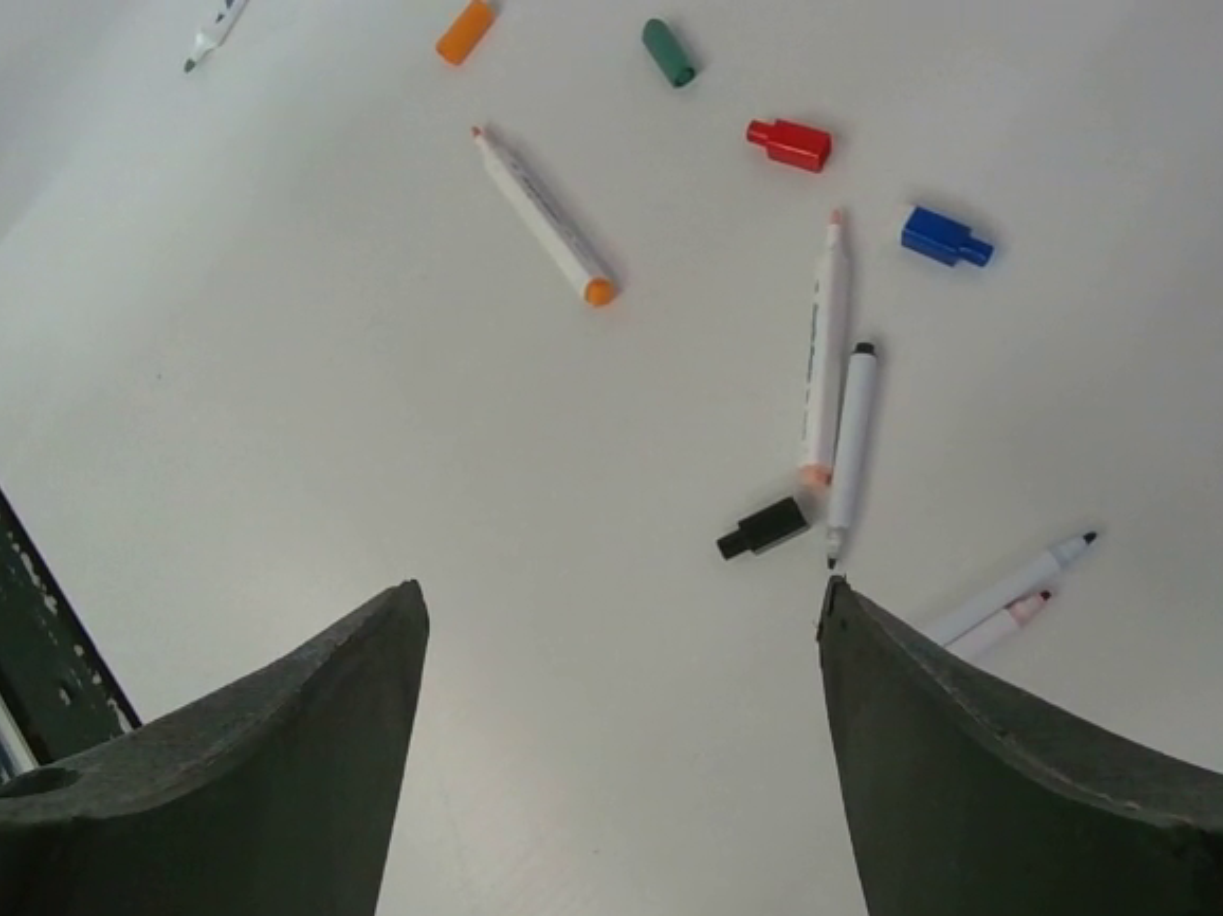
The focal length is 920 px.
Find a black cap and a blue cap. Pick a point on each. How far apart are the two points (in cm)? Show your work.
Black cap: pixel (775, 523), depth ≈ 34.1 cm
Blue cap: pixel (936, 237), depth ≈ 34.1 cm
Difference in the image plane ≈ 12.3 cm
Depth difference = 34.1 − 34.1 = 0.0 cm
Total distance = √(difference in the image plane² + depth difference²) = √(12.3² + 0.0²) = 12.3 cm
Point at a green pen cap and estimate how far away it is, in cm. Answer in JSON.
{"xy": [669, 51], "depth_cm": 39.4}
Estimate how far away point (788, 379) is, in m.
0.357
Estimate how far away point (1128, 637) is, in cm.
30.6
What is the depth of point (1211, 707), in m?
0.296
